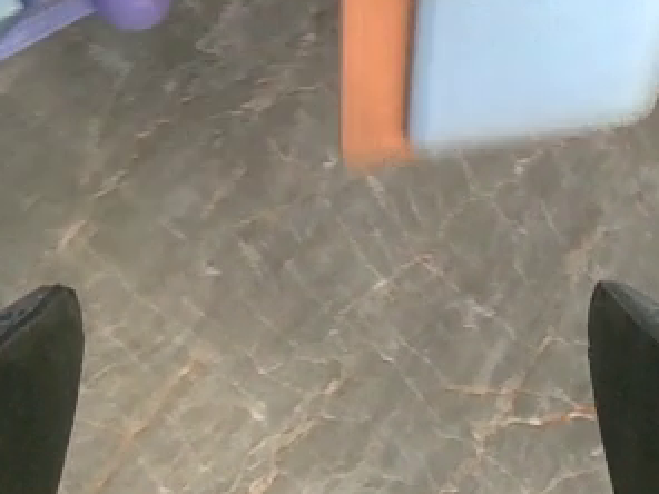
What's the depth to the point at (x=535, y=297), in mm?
~327 millimetres
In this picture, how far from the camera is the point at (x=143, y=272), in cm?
~25.9 centimetres
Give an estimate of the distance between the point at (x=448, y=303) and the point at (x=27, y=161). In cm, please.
~13.7 centimetres
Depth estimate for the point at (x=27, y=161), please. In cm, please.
~24.4 centimetres
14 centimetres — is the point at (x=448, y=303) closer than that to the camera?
No
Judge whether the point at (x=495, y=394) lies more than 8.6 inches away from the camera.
Yes
